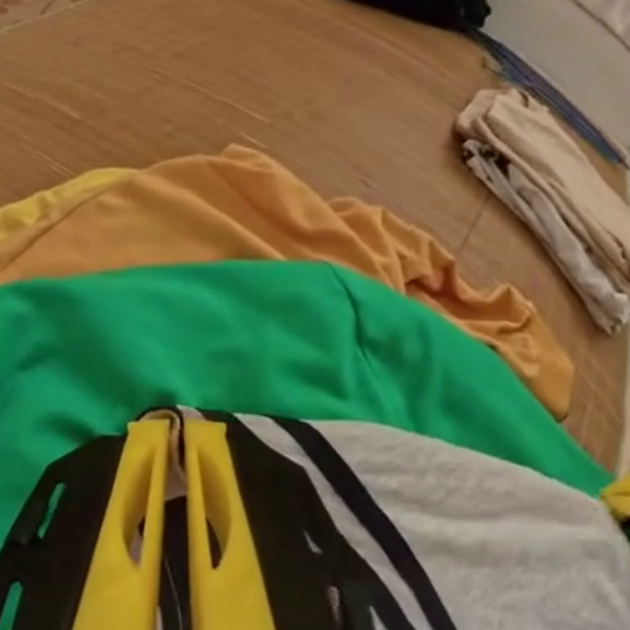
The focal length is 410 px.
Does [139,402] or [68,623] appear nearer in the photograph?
[68,623]

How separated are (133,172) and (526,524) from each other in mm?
350

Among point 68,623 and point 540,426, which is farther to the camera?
point 540,426

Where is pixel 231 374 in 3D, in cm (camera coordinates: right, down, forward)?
(-4.2, 3.0, 20.5)

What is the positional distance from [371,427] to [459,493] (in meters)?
0.064

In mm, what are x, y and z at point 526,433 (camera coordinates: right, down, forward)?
(155, 73, 278)

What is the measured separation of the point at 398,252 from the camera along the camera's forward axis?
1.115 ft

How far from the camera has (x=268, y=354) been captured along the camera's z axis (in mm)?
218

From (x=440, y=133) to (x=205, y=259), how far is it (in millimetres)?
492

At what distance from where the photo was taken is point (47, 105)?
39.4cm

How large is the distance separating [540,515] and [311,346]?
0.594ft

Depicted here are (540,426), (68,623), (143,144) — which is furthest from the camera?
(143,144)

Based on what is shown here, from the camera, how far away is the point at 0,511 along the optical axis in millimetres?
137

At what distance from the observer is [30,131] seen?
0.364 m

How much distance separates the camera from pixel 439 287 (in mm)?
374

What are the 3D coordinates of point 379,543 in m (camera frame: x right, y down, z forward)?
(0.036, 0.104, 0.177)

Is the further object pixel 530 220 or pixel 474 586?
pixel 530 220

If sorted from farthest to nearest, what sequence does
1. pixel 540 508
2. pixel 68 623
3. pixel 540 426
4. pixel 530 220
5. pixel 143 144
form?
1. pixel 530 220
2. pixel 143 144
3. pixel 540 426
4. pixel 540 508
5. pixel 68 623

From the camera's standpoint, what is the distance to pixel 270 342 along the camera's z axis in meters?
0.222

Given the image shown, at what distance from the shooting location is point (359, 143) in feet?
1.660

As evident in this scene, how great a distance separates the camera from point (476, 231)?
49.5cm

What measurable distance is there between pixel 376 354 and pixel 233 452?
15.4 centimetres

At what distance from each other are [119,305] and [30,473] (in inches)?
3.89
